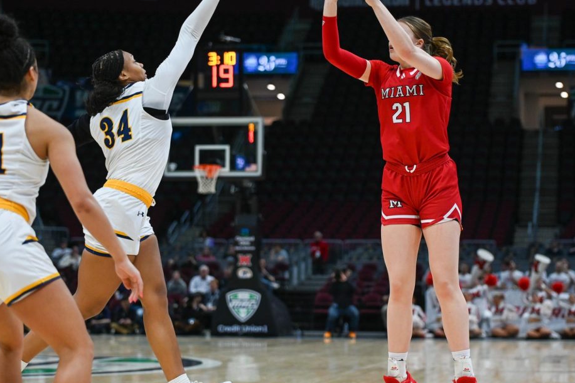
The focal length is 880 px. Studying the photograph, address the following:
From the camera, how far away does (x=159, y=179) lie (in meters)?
4.78

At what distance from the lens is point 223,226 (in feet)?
69.4

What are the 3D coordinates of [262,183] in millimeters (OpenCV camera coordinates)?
(-637, -203, 22744)

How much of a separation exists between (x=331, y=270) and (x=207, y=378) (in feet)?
35.1

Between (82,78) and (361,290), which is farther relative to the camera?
(82,78)

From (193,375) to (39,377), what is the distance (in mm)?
1302

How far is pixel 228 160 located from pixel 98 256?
10.2 metres

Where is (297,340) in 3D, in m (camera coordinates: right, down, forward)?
(0.17, 2.40, 14.30)

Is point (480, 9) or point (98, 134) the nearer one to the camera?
point (98, 134)

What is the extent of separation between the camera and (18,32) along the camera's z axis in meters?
3.45

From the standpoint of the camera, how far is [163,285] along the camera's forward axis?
187 inches

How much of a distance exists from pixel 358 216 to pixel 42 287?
17.3 m

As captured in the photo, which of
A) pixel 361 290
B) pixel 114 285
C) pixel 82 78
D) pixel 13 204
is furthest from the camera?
pixel 82 78

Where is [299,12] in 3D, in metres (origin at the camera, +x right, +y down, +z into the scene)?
(0.39, -6.02, 29.52)

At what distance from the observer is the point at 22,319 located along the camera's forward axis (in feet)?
10.8

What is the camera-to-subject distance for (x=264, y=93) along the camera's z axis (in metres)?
28.4

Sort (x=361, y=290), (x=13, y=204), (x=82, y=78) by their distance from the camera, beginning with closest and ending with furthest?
(x=13, y=204)
(x=361, y=290)
(x=82, y=78)

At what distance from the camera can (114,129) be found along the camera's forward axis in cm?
473

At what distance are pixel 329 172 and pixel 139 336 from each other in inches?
336

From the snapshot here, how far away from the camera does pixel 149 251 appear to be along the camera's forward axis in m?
4.72

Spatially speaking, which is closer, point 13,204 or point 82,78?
point 13,204

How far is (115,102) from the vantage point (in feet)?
15.6

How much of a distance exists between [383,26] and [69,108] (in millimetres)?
20662
